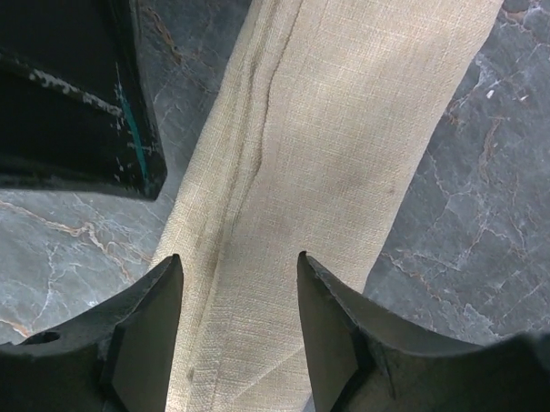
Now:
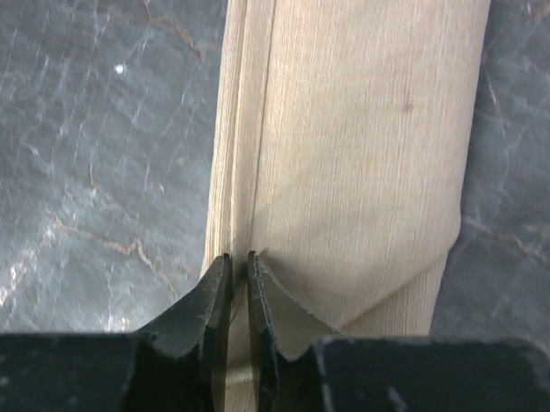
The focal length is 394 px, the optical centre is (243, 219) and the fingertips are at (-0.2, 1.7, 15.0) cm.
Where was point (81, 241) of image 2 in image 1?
[16, 217]
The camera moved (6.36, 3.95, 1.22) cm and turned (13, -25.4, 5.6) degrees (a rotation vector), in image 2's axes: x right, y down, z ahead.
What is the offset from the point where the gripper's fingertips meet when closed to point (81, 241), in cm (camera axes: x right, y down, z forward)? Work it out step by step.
Same point in image 1: (16, 217)
Lens distortion: small
With the camera's turn undone = (16, 217) rotated by (-13, 25.4, -5.6) degrees = (214, 315)
Parallax in x = 214 - 81 = 133 px
Pixels from centre = 214 - 243 = -29 px
Depth = (focal length · move right - pixels from centre · move ahead) / parallax = (394 · 6.36 - (-29) · 1.22) / 133 = (2505.84 - (-35.38)) / 133 = 2541.22 / 133 = 19.1 cm
Right of the camera = (x - centre x) · depth / focal length = (81 - 243) · 19.1 / 394 = -7.9 cm
Down from the camera = (y - centre y) · depth / focal length = (241 - 219) · 19.1 / 394 = 1.1 cm
Offset = (right, down, depth) - fingertips = (-7.9, 1.1, 19.1) - (-0.2, 1.7, 15.0) = (-7.7, -0.6, 4.1) cm
Is that point where the fingertips would close? no
